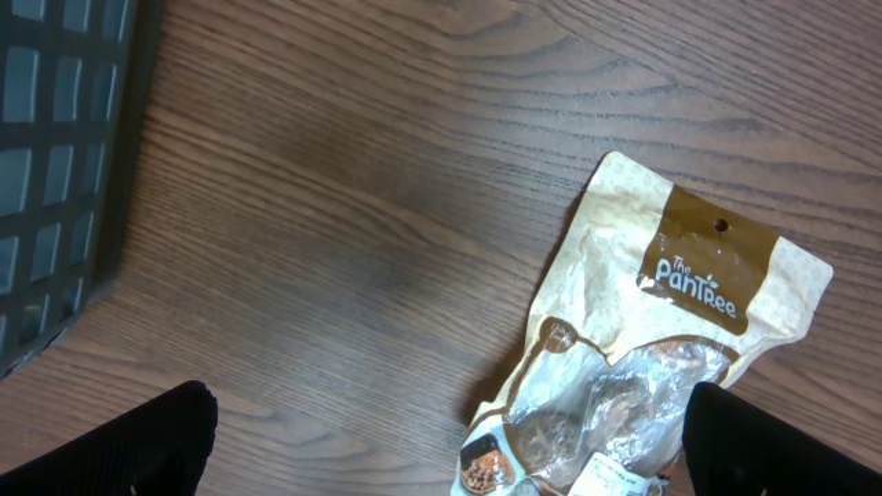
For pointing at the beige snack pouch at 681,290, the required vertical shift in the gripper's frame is down.
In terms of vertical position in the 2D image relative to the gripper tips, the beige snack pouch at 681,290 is further up.
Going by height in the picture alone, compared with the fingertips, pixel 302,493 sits lower.
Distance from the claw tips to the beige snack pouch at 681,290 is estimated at 198 mm.
